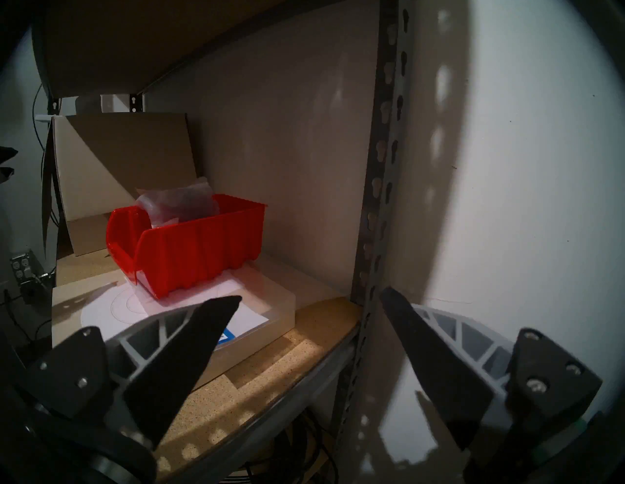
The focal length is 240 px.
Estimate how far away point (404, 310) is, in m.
0.09
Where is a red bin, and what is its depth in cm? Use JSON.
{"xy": [168, 257], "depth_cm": 20.3}
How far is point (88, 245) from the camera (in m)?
0.38
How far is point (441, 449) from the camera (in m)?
0.29
